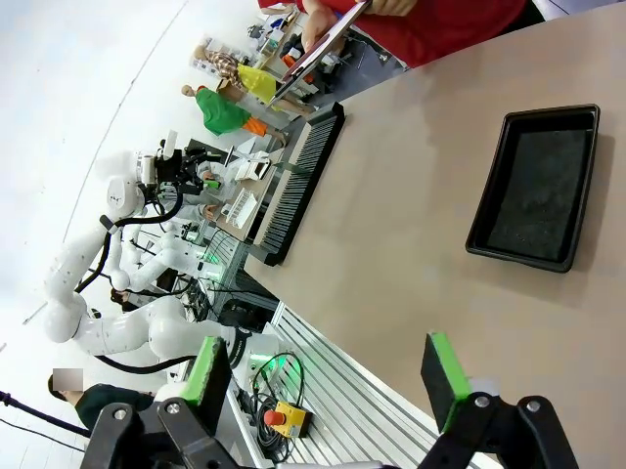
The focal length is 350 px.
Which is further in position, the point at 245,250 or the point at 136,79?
the point at 136,79

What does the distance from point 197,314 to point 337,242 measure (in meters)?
1.827

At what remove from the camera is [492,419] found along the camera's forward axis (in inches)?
3.40

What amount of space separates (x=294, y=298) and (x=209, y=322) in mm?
378

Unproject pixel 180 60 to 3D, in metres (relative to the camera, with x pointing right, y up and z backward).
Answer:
(-2.015, 2.728, -4.542)

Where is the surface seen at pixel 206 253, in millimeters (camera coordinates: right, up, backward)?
(-884, -98, -2798)

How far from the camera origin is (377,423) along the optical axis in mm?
613

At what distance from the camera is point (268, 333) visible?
3.770 feet

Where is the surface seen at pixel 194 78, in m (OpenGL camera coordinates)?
(-1.816, 2.458, -4.710)

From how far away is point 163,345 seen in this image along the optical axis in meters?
0.876

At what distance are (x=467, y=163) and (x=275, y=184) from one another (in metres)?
1.640

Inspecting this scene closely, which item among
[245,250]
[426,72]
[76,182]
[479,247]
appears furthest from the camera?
[76,182]

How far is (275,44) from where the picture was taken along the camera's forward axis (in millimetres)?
3814

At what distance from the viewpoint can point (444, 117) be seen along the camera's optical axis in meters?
0.551

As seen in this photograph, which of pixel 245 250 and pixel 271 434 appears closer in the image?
pixel 271 434

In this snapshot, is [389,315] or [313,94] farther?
[313,94]

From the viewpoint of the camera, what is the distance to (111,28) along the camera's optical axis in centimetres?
396.5

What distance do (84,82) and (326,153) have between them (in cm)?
508.5

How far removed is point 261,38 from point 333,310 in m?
4.642

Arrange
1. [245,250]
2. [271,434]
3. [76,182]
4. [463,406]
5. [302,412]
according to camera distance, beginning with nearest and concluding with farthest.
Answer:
[463,406], [302,412], [271,434], [245,250], [76,182]

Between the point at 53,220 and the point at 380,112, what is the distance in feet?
17.738

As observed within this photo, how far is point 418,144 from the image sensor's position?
0.593 meters

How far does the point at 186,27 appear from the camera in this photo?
4.430m
